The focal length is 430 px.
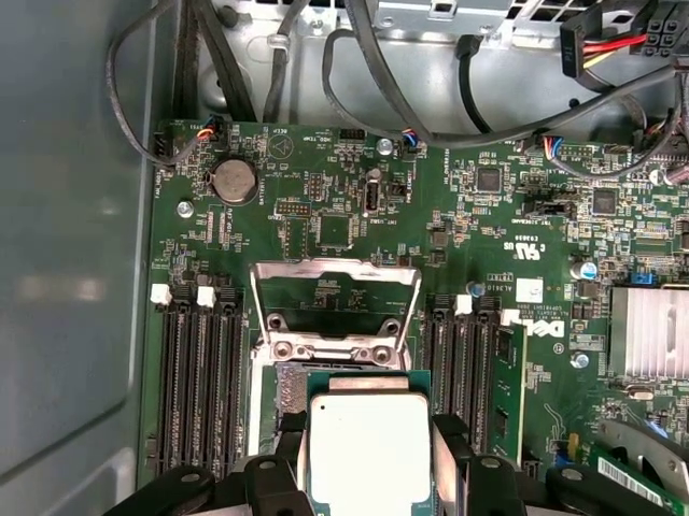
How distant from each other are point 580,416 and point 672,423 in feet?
0.15

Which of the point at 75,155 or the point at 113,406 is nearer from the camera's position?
the point at 75,155

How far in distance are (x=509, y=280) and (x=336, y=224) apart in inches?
3.51

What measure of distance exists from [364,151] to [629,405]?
7.14 inches

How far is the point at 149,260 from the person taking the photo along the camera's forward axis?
0.676 feet

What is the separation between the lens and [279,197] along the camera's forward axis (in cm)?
20.7

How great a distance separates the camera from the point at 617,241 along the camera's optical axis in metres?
0.21

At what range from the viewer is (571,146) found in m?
0.21

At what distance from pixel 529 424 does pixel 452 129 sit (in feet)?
0.50

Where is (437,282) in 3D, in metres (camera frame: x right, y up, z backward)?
(0.045, -0.009, -0.207)

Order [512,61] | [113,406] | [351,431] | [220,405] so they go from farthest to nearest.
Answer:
1. [512,61]
2. [220,405]
3. [113,406]
4. [351,431]

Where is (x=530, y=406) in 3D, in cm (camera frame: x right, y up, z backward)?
(9.1, -7.0, -20.8)

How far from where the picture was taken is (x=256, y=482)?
9.5cm

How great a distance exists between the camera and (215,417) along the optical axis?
0.20 meters

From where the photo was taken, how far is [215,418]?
20.4 cm

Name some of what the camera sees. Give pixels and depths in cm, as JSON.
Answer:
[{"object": "cpu cover", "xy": [335, 346], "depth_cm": 19.8}]

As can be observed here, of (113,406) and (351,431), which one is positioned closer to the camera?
(351,431)

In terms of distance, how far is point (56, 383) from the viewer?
14.5 cm
